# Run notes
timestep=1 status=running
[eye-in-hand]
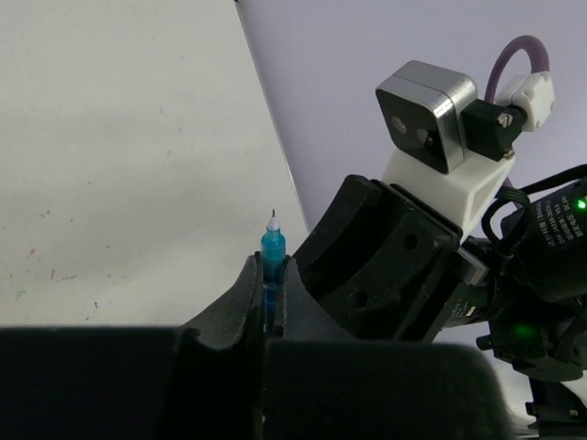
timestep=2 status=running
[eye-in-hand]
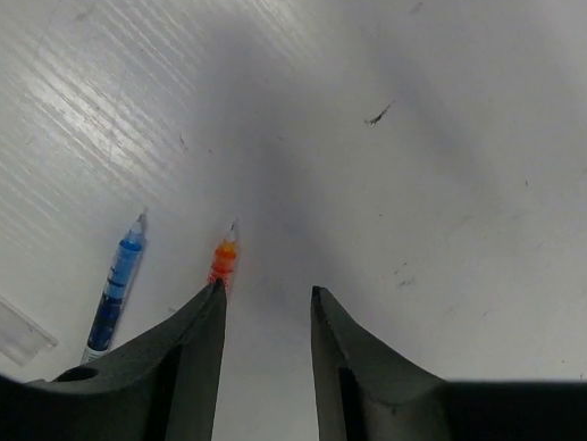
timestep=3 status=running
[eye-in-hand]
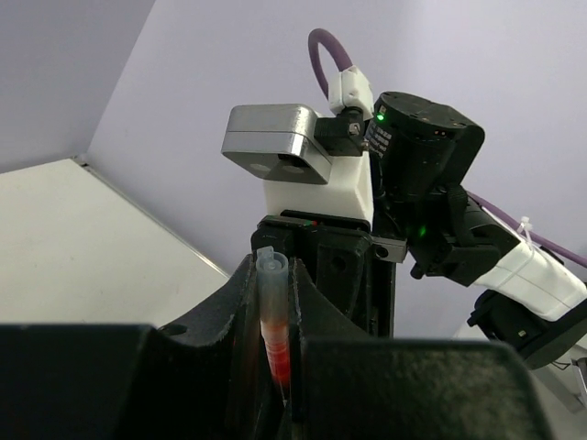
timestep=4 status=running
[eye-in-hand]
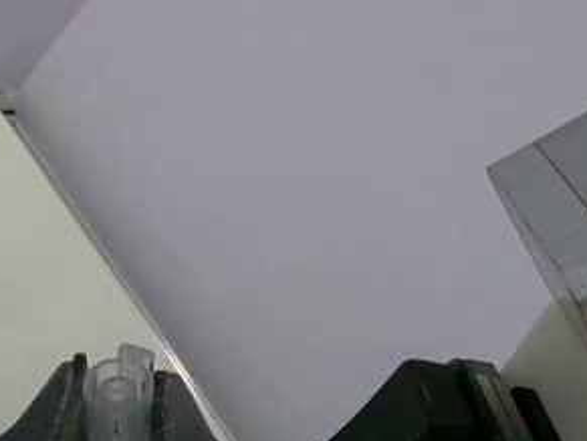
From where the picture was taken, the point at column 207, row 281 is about thirty-three inches away.
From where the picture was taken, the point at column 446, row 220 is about twenty-nine inches away.
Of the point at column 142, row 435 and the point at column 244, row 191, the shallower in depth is the point at column 142, row 435.
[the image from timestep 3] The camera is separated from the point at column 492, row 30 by twenty-four inches.
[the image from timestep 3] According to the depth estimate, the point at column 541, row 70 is twenty-four inches from the camera.
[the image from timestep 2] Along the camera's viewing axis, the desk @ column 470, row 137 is seven inches out.
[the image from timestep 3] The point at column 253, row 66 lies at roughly twenty-seven inches from the camera.
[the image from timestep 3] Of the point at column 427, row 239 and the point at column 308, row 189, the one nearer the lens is the point at column 308, row 189.
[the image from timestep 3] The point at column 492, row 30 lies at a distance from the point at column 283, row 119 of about twenty-five inches.
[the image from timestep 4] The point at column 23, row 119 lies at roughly thirty-five inches from the camera.
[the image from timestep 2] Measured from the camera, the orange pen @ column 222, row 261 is seven inches away.
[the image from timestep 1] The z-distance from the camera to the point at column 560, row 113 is twenty-three inches.
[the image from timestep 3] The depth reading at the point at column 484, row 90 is twenty-five inches.
